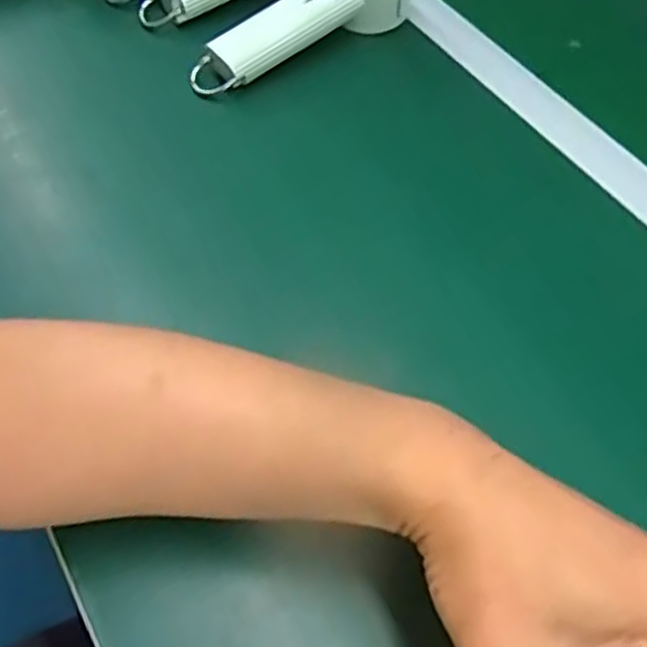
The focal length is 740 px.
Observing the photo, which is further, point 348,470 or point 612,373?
point 612,373

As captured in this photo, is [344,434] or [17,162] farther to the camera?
[17,162]

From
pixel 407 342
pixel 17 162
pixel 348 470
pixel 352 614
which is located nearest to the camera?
pixel 348 470

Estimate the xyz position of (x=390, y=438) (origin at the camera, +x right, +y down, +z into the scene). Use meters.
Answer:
(0.025, 0.044, 0.298)

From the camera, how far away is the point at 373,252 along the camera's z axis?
1.686 ft

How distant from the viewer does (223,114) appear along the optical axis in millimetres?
517

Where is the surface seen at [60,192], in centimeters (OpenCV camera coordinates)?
(-17.8, -8.8, 47.7)

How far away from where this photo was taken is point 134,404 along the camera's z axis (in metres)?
0.287

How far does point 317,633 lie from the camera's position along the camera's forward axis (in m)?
0.348

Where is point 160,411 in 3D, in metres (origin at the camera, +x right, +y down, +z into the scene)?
(-0.064, 0.034, 0.289)

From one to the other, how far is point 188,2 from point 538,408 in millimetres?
403

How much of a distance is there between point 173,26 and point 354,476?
410 millimetres

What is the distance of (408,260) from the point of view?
514mm

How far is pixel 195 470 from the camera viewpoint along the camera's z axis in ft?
0.991

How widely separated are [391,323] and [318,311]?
52 millimetres

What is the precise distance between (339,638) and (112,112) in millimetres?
363

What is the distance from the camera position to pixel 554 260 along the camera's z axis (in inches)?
20.55

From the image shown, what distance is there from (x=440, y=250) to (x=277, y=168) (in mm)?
126

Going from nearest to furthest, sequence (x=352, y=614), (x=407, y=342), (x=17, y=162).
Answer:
(x=352, y=614)
(x=17, y=162)
(x=407, y=342)

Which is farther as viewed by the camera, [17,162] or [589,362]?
[589,362]

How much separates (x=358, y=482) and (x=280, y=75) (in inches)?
13.50

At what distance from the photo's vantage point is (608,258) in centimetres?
52.2

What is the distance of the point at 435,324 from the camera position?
534mm
